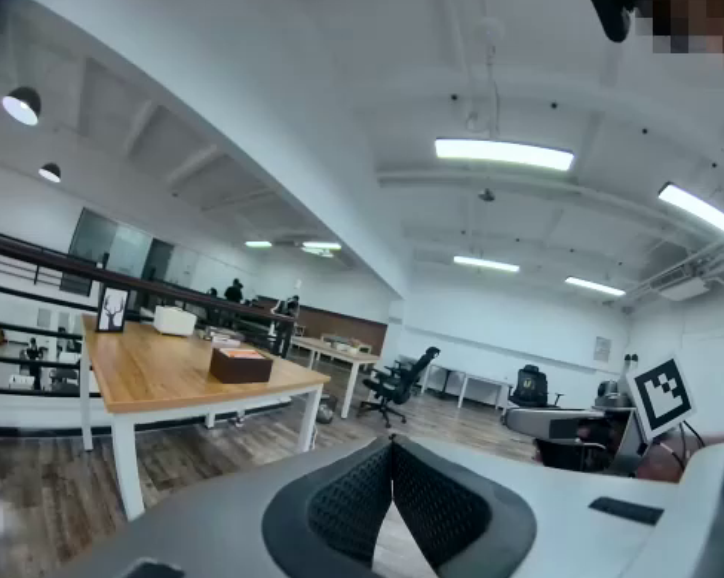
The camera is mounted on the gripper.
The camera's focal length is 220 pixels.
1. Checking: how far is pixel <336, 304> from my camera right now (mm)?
6297
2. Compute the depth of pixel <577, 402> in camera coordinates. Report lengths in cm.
333.7
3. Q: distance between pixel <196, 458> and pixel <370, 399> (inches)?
94.5
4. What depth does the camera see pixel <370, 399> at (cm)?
303.1
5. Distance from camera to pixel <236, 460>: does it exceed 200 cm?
Nope.
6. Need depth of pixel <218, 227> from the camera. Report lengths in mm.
6407
